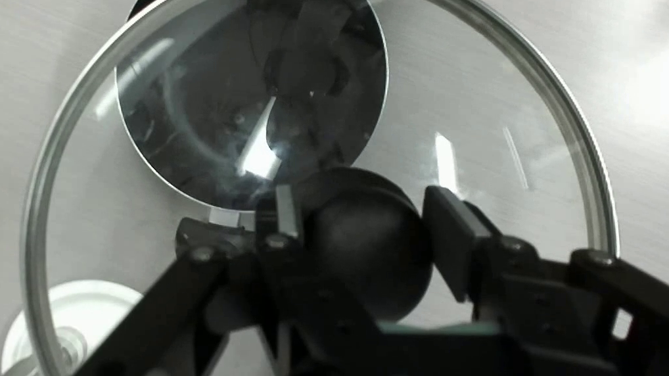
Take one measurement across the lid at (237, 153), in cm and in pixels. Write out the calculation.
Physical size ≈ 23.2 cm
Edges: (25, 205), (558, 77)
Size in pixels = √((558 − 25)² + (205 − 77)²) = 548 px
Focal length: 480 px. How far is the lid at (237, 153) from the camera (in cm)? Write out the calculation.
Depth = focal length × physical size / size in pixels = 480 × 23.2 / 548 = 20.3 cm
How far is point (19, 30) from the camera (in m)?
0.564
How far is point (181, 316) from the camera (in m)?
0.097
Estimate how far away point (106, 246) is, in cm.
57.8
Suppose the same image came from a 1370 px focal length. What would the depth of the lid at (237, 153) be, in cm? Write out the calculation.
Depth = focal length × physical size / size in pixels = 1370 × 23.2 / 548 = 58.0 cm
